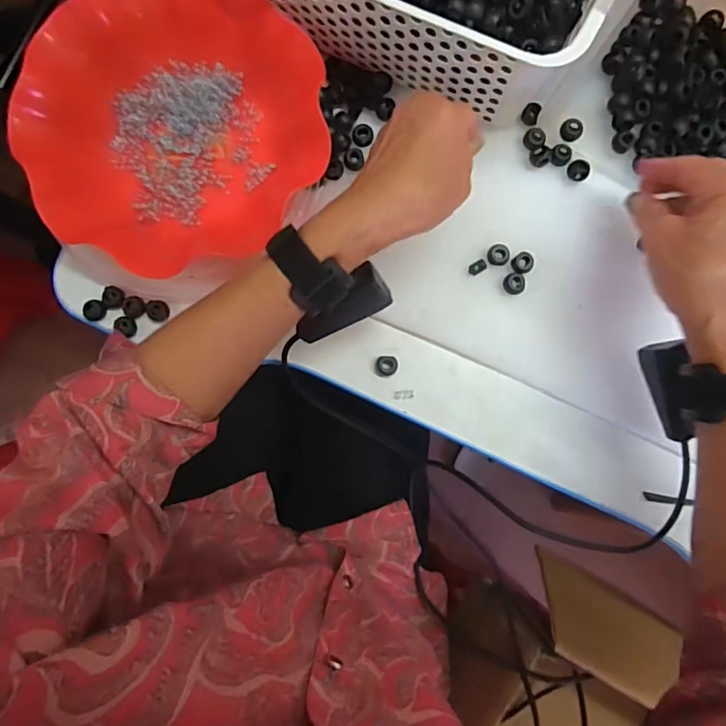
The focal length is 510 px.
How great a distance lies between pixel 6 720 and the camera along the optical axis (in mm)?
185

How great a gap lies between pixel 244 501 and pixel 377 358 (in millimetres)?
226

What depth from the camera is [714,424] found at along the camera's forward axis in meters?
0.316

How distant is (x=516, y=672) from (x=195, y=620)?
341mm

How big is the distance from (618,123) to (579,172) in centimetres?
5.0

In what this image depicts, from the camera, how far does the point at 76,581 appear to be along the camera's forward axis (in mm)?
240

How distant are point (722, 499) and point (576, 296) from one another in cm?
18.8

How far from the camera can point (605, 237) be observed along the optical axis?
0.433 meters

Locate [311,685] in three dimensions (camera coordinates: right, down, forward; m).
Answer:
(-0.031, 0.196, 0.315)

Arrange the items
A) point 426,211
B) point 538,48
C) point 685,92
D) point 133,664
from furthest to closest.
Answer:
point 685,92 > point 538,48 > point 426,211 > point 133,664

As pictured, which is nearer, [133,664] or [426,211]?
[133,664]

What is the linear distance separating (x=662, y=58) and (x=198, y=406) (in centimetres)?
45.6

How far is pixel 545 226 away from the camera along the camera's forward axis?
432mm

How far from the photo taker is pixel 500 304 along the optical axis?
42.7 centimetres

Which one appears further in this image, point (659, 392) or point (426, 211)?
point (659, 392)

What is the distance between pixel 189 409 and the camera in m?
0.312

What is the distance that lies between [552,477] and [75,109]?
50.1 centimetres

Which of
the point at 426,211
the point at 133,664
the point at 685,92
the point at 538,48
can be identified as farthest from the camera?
the point at 685,92

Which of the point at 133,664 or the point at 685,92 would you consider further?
the point at 685,92

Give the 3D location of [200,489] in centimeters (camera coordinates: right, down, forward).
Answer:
(-16.9, 13.2, 53.4)

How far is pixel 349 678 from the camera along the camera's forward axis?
0.324 meters

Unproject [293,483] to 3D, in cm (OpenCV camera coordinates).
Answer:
(-7.4, 12.9, 55.0)

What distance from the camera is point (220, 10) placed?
0.394 m
